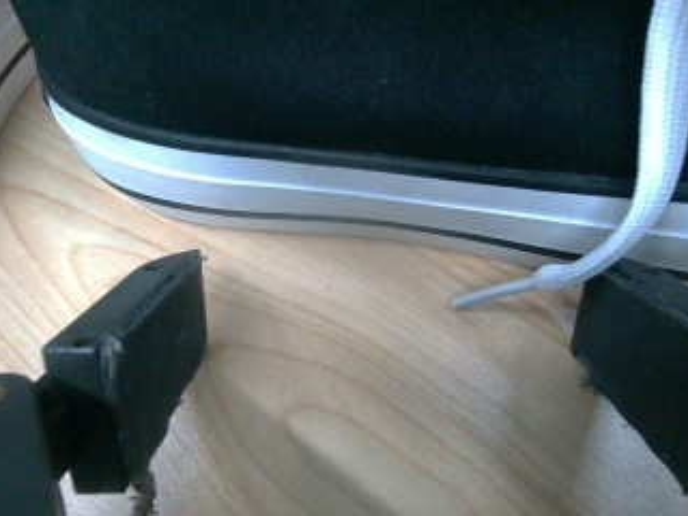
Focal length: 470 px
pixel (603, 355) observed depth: 8 cm
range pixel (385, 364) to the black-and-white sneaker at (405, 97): 5 cm
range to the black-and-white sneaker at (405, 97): 8 cm
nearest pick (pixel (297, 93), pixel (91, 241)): pixel (297, 93)
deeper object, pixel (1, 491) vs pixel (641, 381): pixel (641, 381)
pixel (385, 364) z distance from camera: 10 cm
